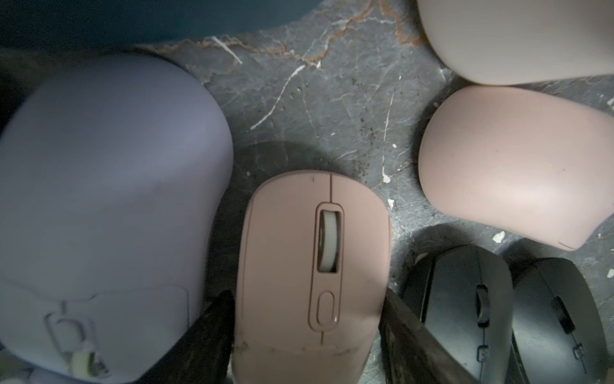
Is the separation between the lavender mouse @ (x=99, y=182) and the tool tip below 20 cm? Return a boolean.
true
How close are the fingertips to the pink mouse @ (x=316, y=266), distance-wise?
~36 mm
